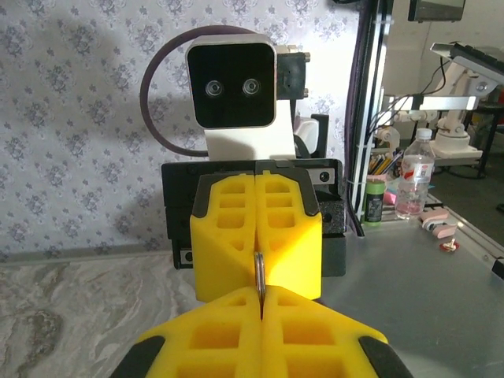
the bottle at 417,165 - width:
68 mm
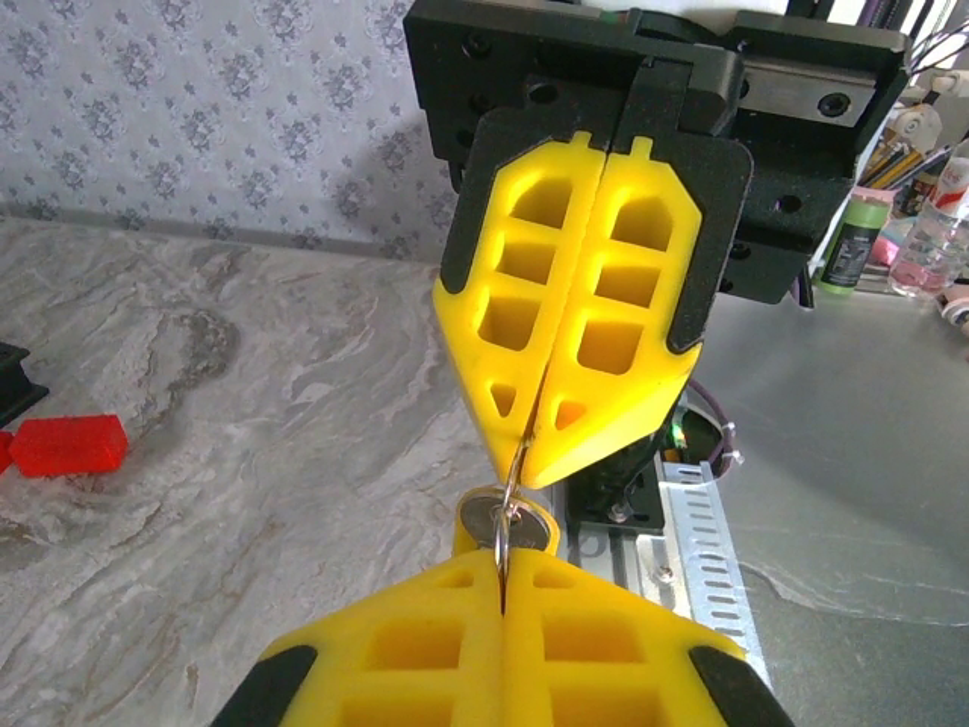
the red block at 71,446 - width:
38 mm
